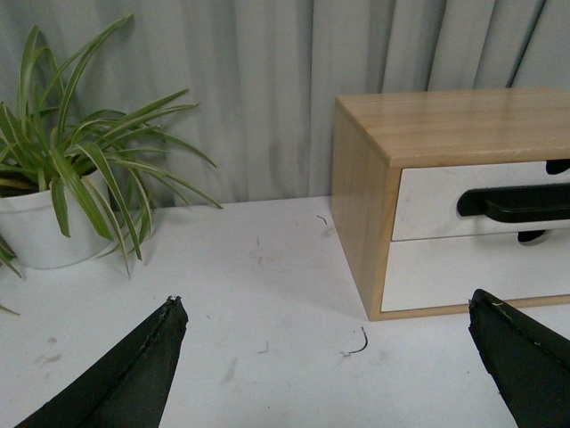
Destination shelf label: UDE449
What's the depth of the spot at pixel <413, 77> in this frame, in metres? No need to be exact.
0.58
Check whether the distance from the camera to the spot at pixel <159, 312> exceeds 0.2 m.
no
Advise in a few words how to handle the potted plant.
Grip the pot, not the leaves
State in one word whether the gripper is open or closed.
Open
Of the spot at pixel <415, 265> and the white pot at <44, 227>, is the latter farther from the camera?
yes
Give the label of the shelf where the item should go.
UDE449
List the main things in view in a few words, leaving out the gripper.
Potted plant, wooden drawer unit, white table, curtain
